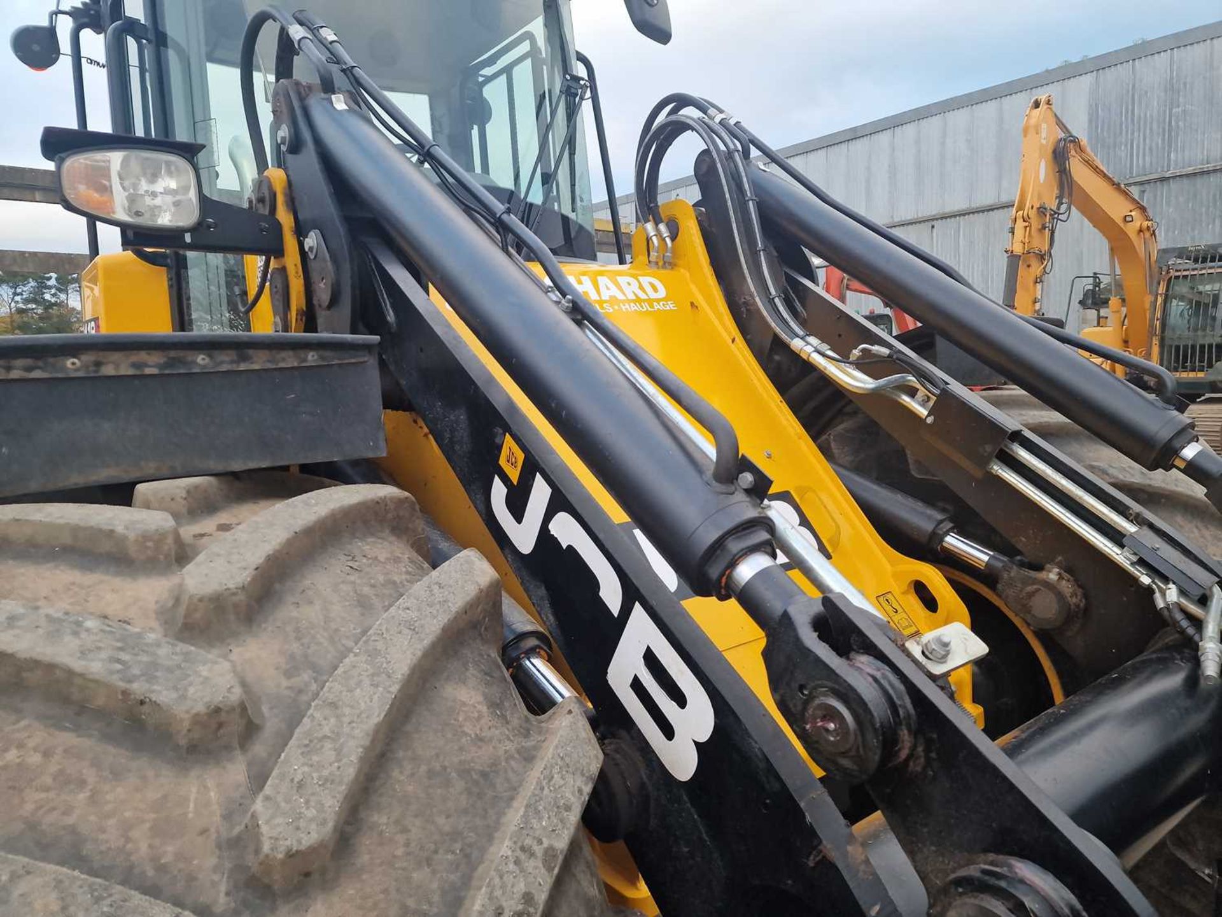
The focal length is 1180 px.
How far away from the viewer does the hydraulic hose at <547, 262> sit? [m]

I'd say 1.9 meters.

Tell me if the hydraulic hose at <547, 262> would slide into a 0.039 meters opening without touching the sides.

Yes

